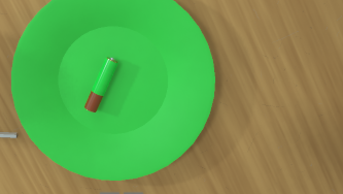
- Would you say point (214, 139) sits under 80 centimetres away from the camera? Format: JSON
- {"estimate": true}
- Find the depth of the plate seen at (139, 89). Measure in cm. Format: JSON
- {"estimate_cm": 30.4}
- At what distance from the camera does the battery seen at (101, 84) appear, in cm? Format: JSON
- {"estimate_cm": 28.9}
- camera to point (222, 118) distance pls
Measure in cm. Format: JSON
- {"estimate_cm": 32.2}
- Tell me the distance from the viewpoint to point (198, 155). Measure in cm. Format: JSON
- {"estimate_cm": 32.8}
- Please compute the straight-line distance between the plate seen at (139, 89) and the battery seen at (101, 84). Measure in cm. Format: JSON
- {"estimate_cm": 3.2}
